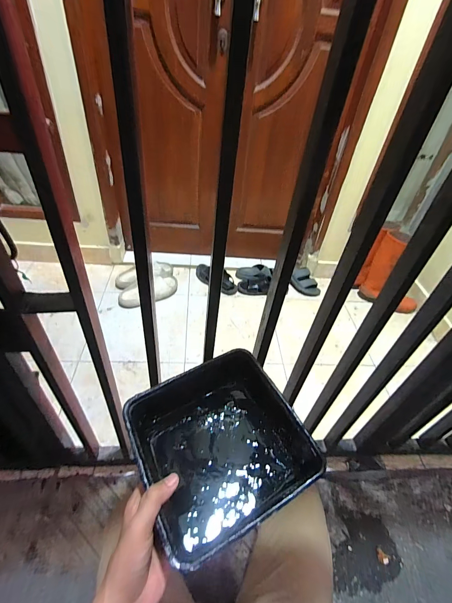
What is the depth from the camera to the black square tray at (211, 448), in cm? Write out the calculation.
Edge pixels: (162, 551), (317, 444)
Real size parallel to the image plane ≈ 24.8 cm
Apparent size = √((317 - 162)² + (551 - 444)²) = 188 px
Focal length ≈ 300 px
Distance from the camera = focal length · real size / apparent size = 300 · 24.8 / 188 = 39.6 cm
